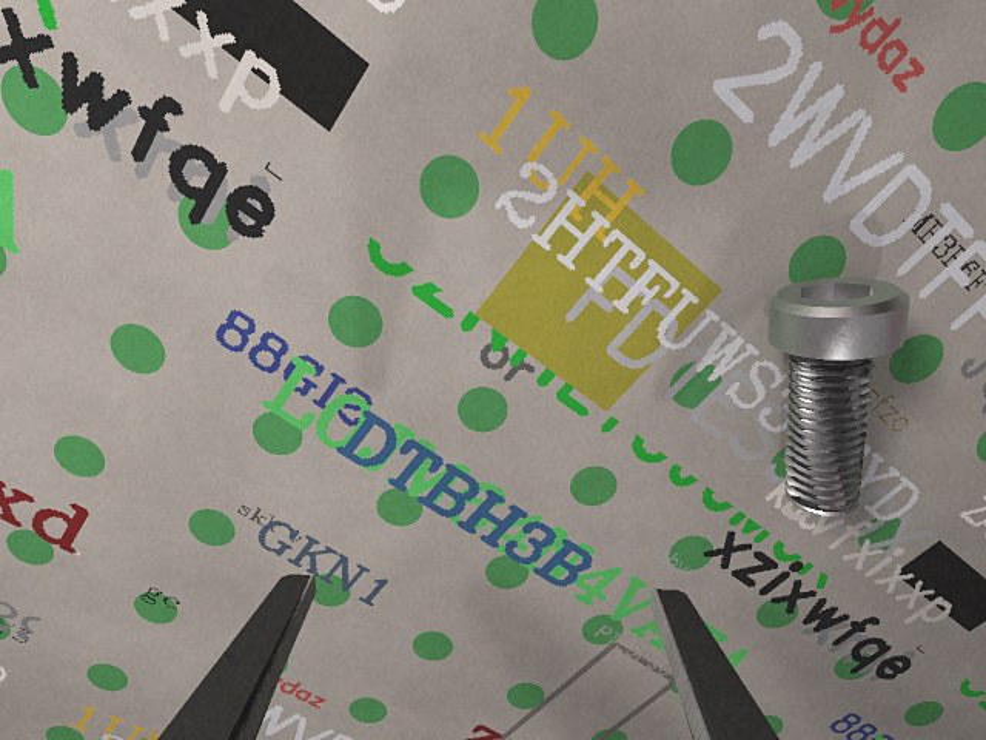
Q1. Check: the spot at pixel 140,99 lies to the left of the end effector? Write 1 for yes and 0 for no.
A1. 1

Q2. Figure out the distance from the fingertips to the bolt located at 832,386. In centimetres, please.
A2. 10.6

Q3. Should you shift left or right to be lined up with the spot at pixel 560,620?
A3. right

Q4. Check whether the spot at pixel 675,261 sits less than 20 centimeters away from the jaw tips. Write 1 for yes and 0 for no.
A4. 1

